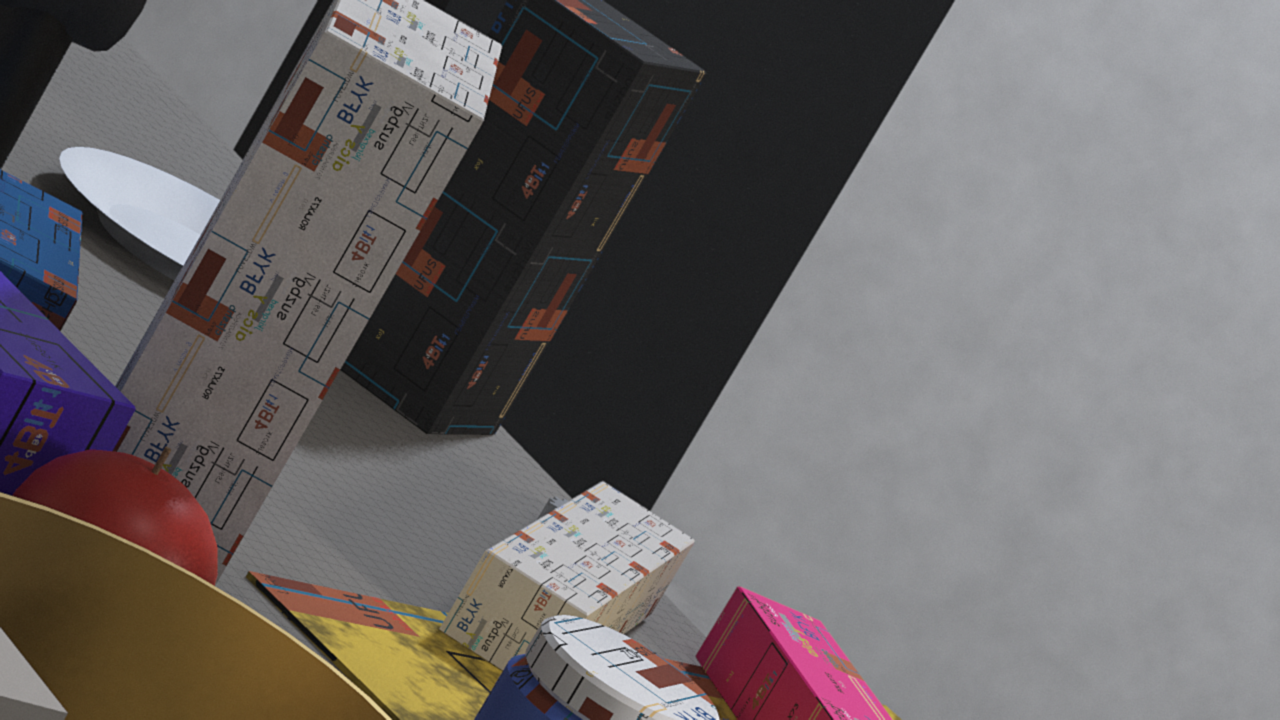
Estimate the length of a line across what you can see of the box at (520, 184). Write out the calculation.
Physical size ~ 20.6 cm
Endpoints: (390, 406), (621, 13)
Apparent size = sqrt((621 - 390)**2 + (406 - 13)**2) = 456 px
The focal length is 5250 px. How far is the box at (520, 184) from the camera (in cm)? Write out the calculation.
Depth = focal length * physical size / apparent size = 5250 * 20.6 / 456 = 237.2 cm
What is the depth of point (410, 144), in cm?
188.9
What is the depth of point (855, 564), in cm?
477.6
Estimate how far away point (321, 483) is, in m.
2.20
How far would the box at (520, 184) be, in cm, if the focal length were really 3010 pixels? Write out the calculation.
Depth = focal length * physical size / apparent size = 3010 * 20.6 / 456 = 136.0 cm
